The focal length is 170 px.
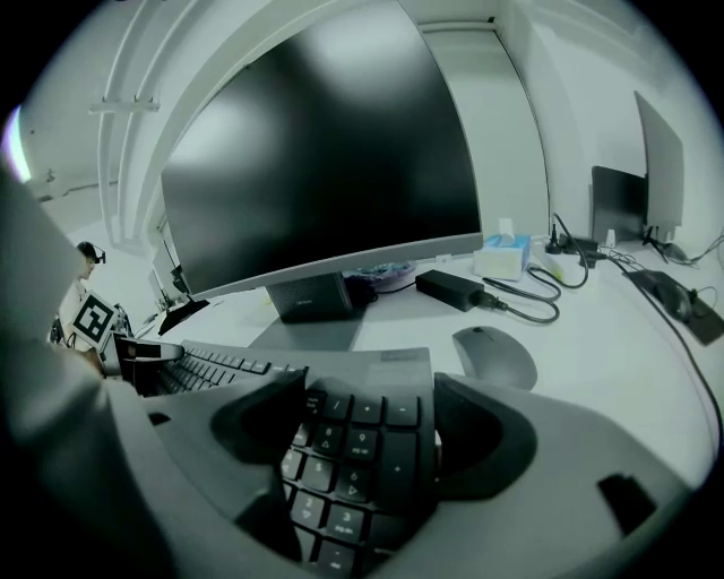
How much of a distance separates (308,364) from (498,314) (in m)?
0.258

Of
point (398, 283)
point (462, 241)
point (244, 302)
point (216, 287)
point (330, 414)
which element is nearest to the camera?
point (330, 414)

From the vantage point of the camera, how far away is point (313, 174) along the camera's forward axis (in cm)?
14.8

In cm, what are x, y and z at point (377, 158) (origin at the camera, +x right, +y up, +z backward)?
(1.1, 11.5, -13.1)

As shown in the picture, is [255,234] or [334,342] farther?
[334,342]

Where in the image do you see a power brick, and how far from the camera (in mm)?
(453, 288), 261 mm

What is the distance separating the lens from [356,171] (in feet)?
0.456

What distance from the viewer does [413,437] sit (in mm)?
64

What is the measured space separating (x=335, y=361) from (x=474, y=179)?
0.601ft

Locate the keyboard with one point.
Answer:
(356,452)

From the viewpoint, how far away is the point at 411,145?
0.119 meters

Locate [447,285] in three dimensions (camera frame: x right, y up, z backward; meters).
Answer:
(0.142, 0.004, -0.277)

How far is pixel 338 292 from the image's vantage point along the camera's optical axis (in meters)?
0.284

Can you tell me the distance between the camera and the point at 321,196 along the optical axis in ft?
0.511

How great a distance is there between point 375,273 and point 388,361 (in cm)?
23.9

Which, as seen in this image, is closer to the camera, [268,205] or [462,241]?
[462,241]

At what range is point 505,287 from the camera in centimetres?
23.7

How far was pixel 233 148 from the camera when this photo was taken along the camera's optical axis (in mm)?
151

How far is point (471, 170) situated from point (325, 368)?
0.636 feet
